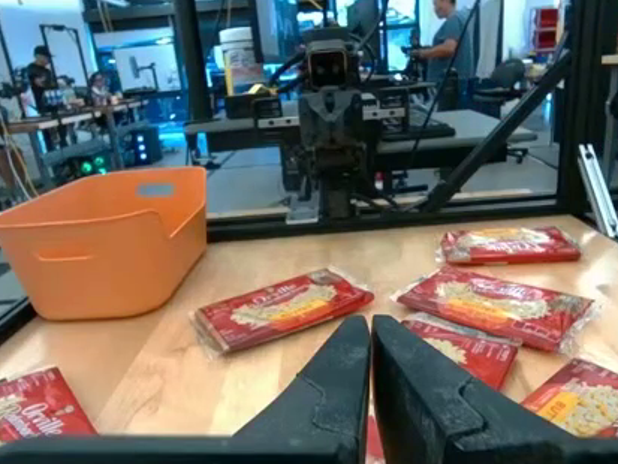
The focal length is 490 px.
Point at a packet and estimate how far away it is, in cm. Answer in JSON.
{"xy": [533, 315], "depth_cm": 44.4}
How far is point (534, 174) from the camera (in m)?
4.262
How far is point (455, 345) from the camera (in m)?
0.405
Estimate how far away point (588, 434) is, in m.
0.294
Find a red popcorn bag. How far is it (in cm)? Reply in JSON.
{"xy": [24, 409], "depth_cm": 36.7}
